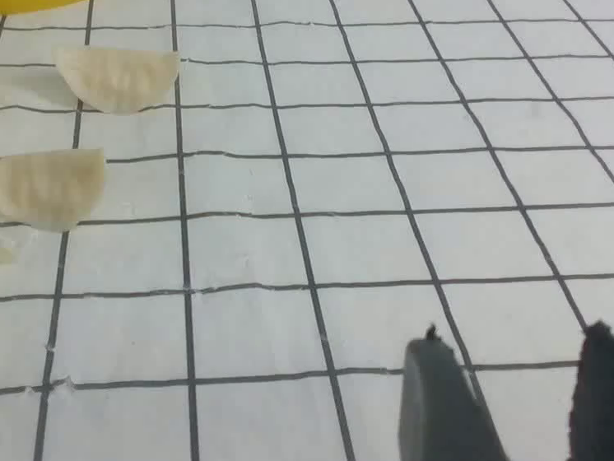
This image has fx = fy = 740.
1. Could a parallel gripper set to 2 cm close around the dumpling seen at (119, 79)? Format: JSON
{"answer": false}
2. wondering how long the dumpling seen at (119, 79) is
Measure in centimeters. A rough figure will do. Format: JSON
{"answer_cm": 5}
